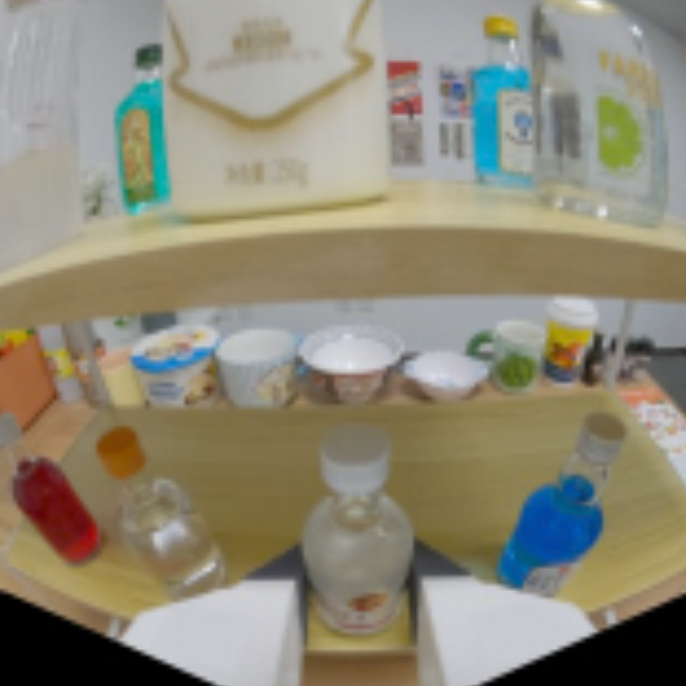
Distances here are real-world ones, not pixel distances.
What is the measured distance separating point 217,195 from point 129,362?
0.577 metres

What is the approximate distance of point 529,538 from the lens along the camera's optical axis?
5.07 inches

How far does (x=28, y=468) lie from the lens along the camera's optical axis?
140 millimetres

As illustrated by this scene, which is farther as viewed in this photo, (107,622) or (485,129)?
(107,622)

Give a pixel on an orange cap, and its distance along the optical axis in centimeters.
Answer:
(120,450), 11.7 centimeters

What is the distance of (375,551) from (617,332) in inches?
100.81

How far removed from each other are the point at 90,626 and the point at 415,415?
38.4cm

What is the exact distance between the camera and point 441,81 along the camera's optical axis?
4.840 feet

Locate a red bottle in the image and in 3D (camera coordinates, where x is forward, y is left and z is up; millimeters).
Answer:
(59,512), at (145, 151, -87)

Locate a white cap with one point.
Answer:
(353, 459)

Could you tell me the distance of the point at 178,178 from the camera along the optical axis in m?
0.068

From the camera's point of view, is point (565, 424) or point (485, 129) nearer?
point (485, 129)

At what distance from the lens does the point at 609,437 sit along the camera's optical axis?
0.347ft

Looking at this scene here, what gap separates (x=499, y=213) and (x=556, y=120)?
1.39 inches

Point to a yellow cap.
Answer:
(503, 28)

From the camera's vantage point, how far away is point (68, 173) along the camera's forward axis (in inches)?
3.53

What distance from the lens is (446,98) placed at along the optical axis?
59.66 inches

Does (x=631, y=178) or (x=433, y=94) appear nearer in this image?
(x=631, y=178)

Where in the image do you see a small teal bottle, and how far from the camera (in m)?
(142, 134), 0.152 m

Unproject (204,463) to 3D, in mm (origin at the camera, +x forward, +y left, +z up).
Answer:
(247, 97, -84)

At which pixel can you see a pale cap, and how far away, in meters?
(604,437), 0.106 meters

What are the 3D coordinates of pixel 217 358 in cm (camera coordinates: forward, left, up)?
(53.5, 18.1, -2.1)

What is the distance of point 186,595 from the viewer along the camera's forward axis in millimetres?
141
